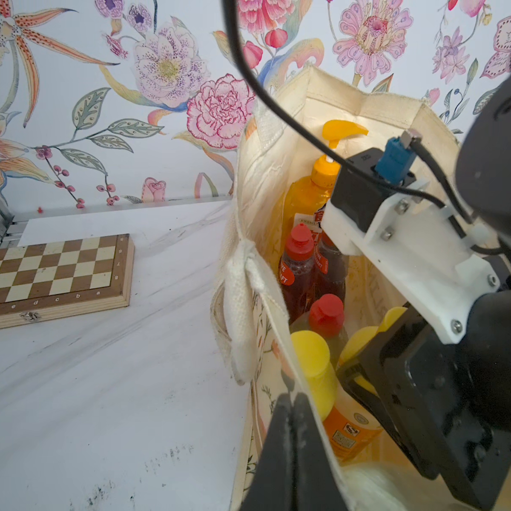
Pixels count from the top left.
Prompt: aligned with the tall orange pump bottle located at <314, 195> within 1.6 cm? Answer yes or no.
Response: No.

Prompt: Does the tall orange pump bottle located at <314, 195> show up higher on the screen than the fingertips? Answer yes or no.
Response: Yes.

